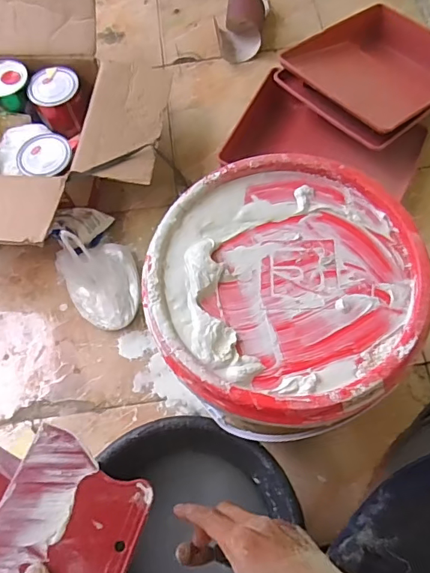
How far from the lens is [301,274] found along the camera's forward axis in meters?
0.522

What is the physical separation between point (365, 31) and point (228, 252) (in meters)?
0.852

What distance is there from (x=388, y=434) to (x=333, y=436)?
8.5cm

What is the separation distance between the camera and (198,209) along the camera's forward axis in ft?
1.821

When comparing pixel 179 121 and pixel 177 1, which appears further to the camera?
pixel 177 1

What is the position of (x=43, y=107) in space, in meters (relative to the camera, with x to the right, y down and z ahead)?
(-0.357, -0.375, 0.984)

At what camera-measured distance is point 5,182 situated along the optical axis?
847mm

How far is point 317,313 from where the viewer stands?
50.1 cm

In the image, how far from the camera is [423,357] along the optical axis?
2.733 ft

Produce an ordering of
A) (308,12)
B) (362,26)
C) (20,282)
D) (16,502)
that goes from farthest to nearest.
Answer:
(308,12) > (362,26) > (20,282) > (16,502)

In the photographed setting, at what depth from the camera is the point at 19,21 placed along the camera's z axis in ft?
3.178

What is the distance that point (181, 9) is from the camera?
1.263 meters

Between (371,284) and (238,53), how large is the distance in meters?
0.858

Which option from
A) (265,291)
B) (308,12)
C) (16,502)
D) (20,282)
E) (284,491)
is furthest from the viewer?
(308,12)

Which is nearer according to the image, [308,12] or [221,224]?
[221,224]

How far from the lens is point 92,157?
0.870m

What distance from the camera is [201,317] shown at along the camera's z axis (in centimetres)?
49.8

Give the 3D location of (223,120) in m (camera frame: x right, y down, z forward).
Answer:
(0.019, -0.382, 1.079)

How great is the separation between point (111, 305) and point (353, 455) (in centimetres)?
48.3

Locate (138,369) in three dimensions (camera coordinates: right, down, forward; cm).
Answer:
(-13.9, 15.1, 85.7)

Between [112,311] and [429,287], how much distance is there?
0.556m

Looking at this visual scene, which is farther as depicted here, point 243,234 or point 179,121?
point 179,121

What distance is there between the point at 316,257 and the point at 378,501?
0.896 ft
